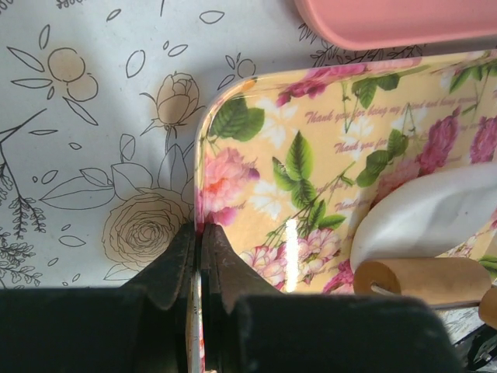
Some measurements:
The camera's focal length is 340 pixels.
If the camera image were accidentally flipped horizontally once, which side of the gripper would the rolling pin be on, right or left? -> Left.
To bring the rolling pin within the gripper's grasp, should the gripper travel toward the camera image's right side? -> Yes.
